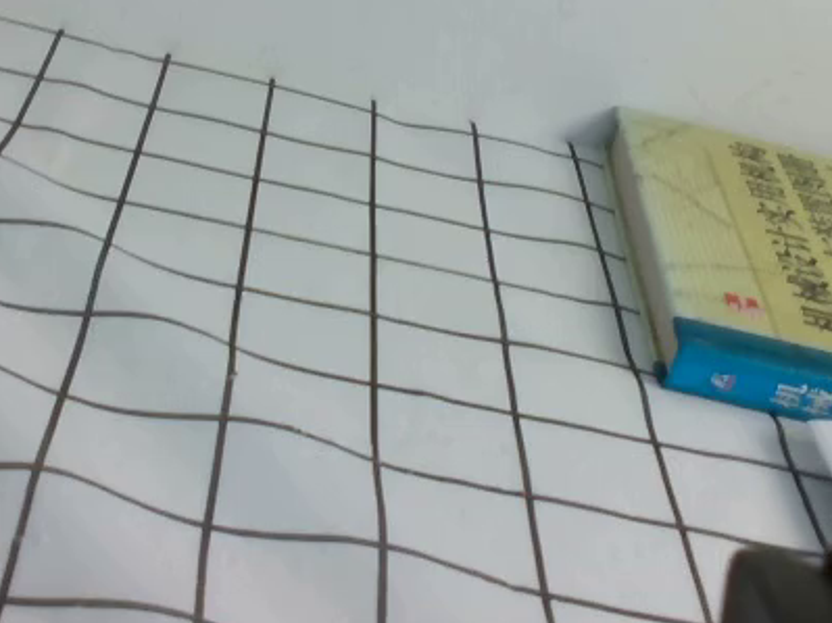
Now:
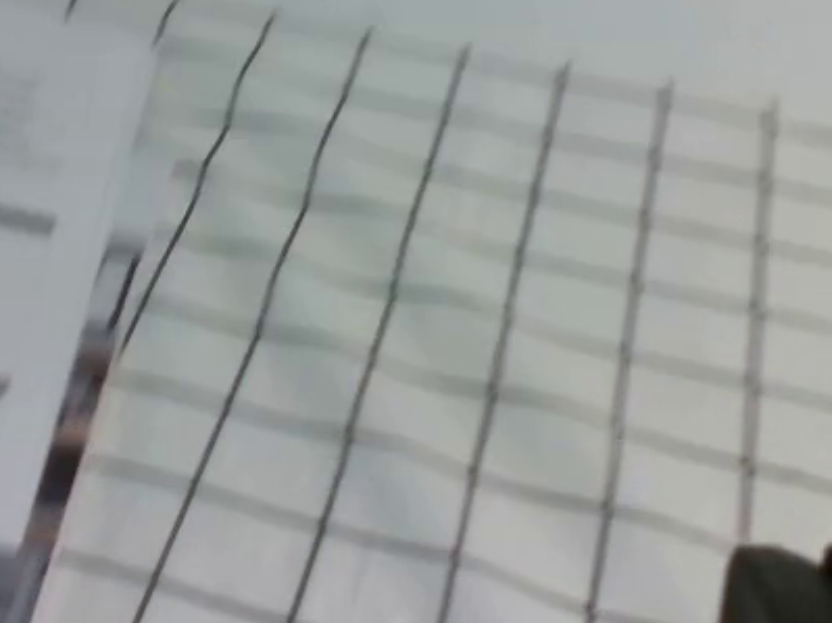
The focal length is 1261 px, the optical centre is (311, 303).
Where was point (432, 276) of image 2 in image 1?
[19, 210]
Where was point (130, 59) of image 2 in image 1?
out of view
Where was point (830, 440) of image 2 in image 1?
[459, 364]
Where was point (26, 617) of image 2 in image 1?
out of view
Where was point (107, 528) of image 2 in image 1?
out of view
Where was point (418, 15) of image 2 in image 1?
out of view
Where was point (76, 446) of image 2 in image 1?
out of view
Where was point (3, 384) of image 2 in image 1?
out of view
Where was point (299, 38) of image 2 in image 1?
out of view
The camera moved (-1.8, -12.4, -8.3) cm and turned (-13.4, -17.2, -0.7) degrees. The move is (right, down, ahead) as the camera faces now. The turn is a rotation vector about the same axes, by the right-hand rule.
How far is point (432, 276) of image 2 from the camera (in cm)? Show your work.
Same point in image 1: (19, 210)
Lens distortion: small
With the camera's turn undone = (19, 210) rotated by (13.4, 17.2, 0.7) degrees = (403, -95)
Disparity in y = -95 − 276 = -371 px
Pixels from centre = -95 − 303 = -398 px
Depth = (focal length × move down − pixels from centre × move ahead) / disparity = (1261 × (-12.4) − (-398) × (-8.3)) / (-371) = (-15636.4 − 3303.4) / (-371) = -18939.8 / (-371) = 51.1 cm
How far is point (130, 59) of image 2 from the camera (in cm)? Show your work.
Same point in image 1: out of view, so can't triangulate
Depth ≈ 57.4 cm
